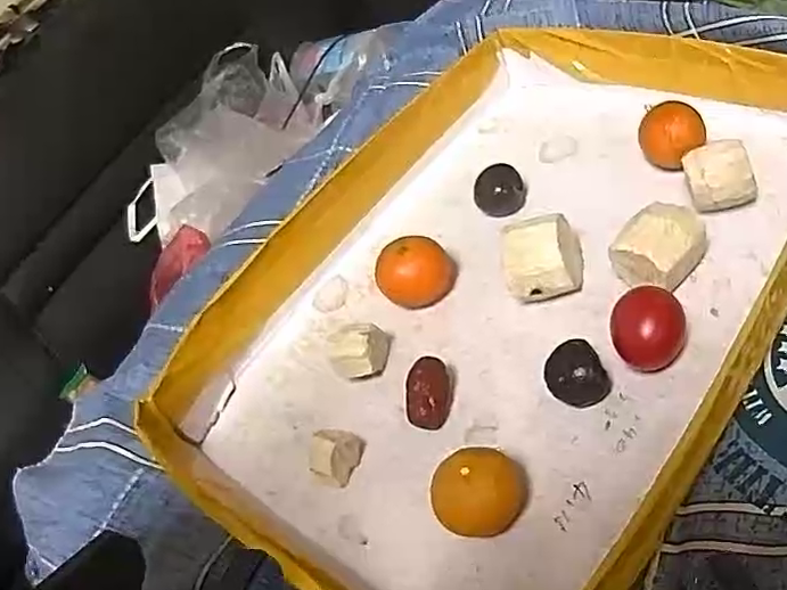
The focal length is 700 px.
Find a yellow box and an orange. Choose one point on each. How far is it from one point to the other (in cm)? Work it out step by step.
Yellow box: pixel (677, 66), depth ~ 34.4 cm
Orange: pixel (417, 272), depth ~ 31.1 cm
Difference across the image ~ 18.2 cm
Depth difference = 34.4 - 31.1 = 3.3 cm
Distance = sqrt(difference across the image**2 + depth difference**2) = sqrt(18.2**2 + 3.3**2) = 18.5 cm
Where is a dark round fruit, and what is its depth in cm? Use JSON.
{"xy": [575, 375], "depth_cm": 25.7}
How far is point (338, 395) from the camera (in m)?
0.31
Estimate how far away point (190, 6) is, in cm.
95.8
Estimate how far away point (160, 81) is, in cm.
93.6
